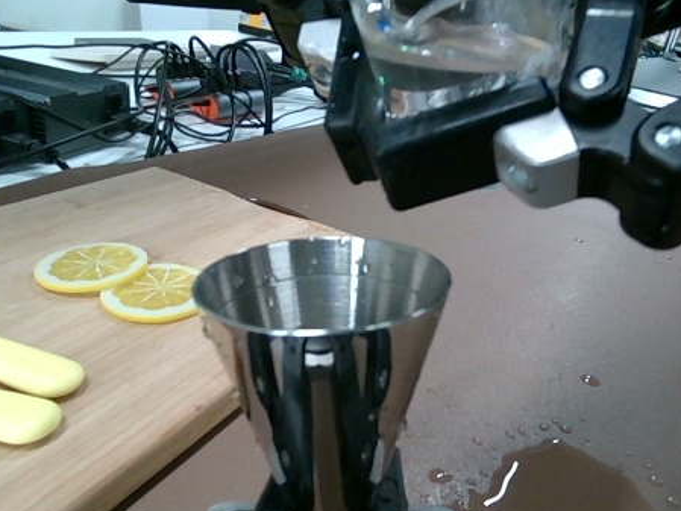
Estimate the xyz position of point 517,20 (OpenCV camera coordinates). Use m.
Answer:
(0.040, -0.052, 0.128)

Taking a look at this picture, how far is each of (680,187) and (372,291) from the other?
66 millimetres

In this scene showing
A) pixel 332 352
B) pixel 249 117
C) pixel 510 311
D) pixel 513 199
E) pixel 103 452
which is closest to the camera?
pixel 332 352

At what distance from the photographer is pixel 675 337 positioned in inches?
15.42

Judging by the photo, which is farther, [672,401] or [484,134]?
[672,401]

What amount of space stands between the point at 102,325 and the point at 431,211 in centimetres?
33.4

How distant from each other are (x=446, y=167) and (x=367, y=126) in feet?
0.078

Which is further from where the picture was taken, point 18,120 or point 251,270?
point 18,120

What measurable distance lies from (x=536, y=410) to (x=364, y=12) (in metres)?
0.238

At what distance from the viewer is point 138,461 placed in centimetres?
22.7

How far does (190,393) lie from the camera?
259mm

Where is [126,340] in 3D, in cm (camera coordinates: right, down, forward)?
(-10.2, 4.1, 28.7)

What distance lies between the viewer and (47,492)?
0.206 meters

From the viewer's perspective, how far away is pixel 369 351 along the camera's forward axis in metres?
0.090

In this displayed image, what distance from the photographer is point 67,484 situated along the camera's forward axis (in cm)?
21.0

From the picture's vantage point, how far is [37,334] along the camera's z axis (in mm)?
284

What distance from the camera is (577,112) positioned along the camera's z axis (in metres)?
0.125
